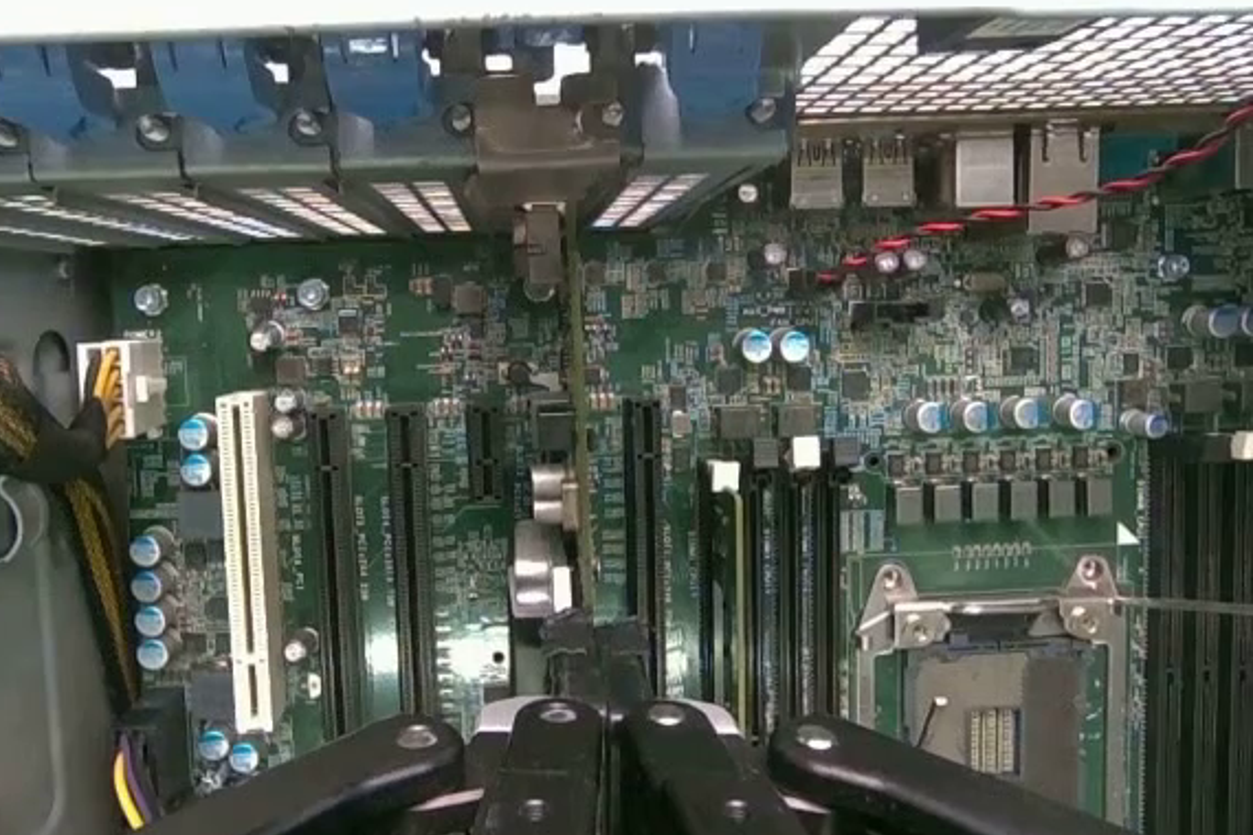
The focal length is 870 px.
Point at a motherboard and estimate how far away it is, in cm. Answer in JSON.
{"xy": [865, 491], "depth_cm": 23.1}
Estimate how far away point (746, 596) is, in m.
0.228
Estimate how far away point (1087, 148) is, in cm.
19.8
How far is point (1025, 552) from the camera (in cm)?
23.3
